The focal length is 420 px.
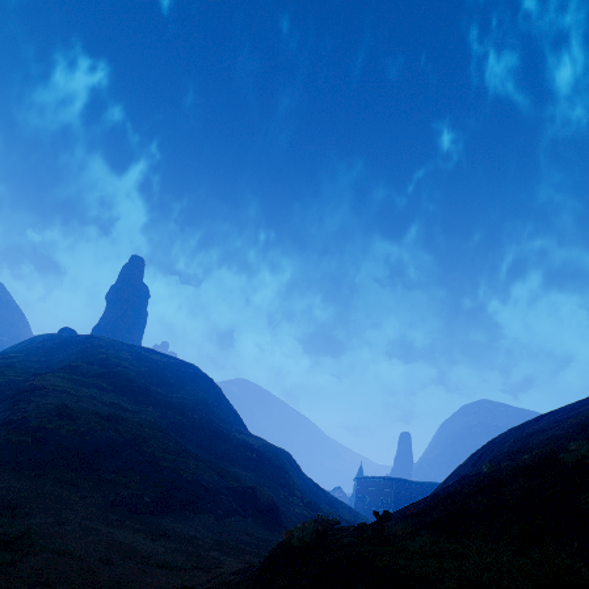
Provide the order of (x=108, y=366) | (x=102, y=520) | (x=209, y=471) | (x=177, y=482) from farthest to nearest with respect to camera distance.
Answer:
(x=108, y=366) > (x=209, y=471) > (x=177, y=482) > (x=102, y=520)

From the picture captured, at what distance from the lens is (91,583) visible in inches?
368

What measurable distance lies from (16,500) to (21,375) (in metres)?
44.4

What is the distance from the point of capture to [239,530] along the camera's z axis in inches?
1119

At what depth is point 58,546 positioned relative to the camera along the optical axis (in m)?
11.9

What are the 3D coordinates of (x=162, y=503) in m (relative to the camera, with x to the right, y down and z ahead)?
(-8.94, 14.04, 26.39)

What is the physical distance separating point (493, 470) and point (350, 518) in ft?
200

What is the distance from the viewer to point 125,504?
921 inches

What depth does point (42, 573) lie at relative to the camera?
9093 millimetres

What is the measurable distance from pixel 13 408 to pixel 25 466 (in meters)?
12.6

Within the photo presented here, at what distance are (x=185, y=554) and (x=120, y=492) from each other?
1070 cm

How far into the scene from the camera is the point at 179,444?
41194mm

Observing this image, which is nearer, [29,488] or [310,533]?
[310,533]

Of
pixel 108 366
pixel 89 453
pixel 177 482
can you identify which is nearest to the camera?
pixel 89 453

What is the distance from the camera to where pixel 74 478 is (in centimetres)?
2331

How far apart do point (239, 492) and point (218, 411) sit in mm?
33036

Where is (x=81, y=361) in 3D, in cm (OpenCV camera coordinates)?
(-3308, 1038, 6115)

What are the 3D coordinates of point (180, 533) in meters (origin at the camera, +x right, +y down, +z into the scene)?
(-6.19, 12.92, 21.21)

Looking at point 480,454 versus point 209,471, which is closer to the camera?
point 480,454

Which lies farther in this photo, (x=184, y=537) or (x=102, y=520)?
(x=184, y=537)

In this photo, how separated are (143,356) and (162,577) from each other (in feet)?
223

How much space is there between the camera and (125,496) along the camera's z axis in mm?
23984

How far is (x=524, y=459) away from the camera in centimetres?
993
